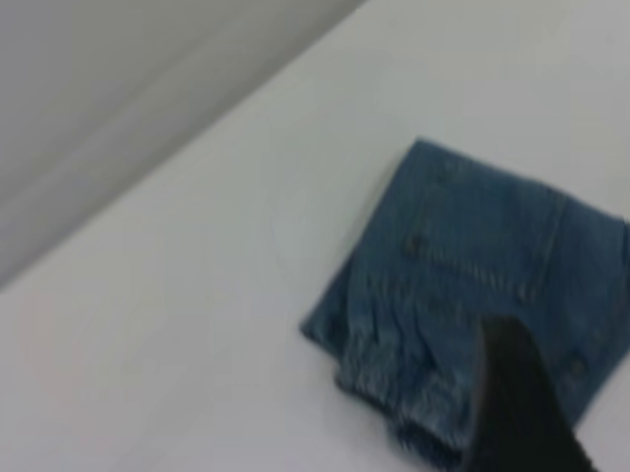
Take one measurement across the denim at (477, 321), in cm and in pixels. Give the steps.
Actual span ≈ 26.5 cm
Edge pixels: (403, 445), (558, 190)
Span in pixels = √((558 - 403)² + (445 - 190)²) = 298 px
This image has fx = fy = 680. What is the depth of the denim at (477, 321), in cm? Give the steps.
Distance = focal length × actual span / span in pixels = 680 × 26.5 / 298 = 60.5 cm
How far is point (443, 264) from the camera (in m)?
0.597
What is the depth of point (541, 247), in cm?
59.6
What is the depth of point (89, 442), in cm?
58.3
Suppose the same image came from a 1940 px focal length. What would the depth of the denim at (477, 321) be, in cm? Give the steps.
Distance = focal length × actual span / span in pixels = 1940 × 26.5 / 298 = 172.5 cm
